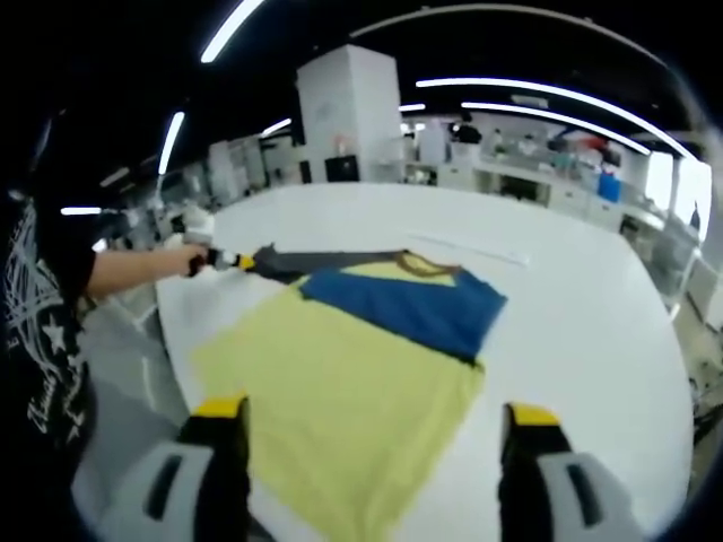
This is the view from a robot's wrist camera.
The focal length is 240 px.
how far away is pixel [530, 396] from the camera in this shot 19.9 cm
pixel [278, 384] further from lens than pixel [296, 115]
True or false? false
Checking: how far is pixel [299, 348] from my camera right now? 30.4 cm
Give me the range from the camera to pixel [349, 333]. 31.2 cm
How far is pixel [336, 417] from where the picture was taken? 22.1 cm
Report the depth value at pixel [320, 218]. 77.7 cm
Tell me the distance between pixel [278, 384] and pixel [296, 115]. 385.1 cm
